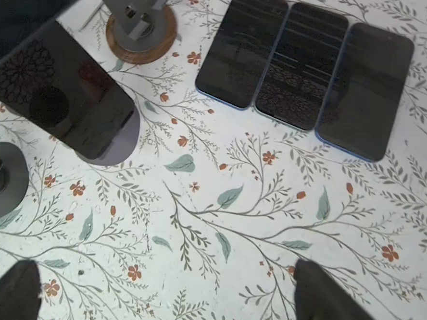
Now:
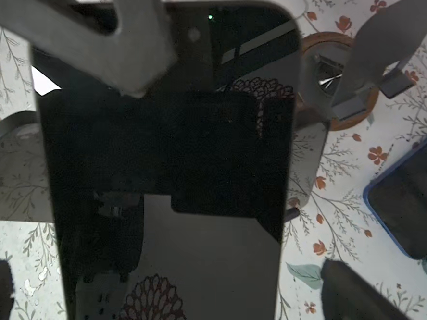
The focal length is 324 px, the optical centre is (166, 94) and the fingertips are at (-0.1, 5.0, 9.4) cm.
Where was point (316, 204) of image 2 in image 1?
[167, 112]
